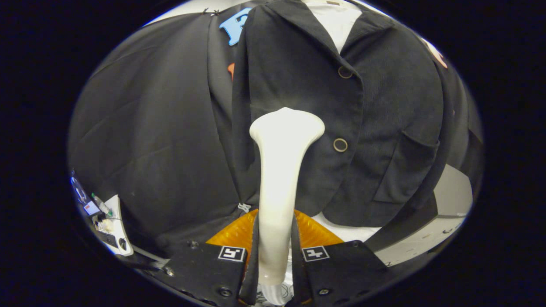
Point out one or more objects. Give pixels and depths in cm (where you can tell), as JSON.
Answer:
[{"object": "glossy cream-white garment steamer", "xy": [280, 179], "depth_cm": 12.5}, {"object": "dark charcoal corduroy jacket", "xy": [308, 109]}]

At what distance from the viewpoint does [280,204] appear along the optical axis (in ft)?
0.375

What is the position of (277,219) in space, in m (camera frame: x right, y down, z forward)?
(0.003, 0.064, 0.108)

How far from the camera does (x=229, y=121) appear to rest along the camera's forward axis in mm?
786

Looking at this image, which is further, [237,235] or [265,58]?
[265,58]

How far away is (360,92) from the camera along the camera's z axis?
5.65 inches

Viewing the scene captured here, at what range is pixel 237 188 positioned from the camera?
1.172m

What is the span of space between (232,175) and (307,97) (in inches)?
39.35

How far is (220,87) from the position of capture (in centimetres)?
67.6

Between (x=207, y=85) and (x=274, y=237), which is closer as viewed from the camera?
(x=274, y=237)

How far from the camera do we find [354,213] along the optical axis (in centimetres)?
20.8

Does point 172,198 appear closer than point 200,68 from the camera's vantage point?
No

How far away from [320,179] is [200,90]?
787 mm

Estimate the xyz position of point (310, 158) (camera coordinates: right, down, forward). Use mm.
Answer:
(59, 10, 216)

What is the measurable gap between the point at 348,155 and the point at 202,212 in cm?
129.5

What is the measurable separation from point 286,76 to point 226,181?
103.9 cm

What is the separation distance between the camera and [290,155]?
0.445 feet

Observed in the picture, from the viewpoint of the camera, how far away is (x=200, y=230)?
1.027 meters
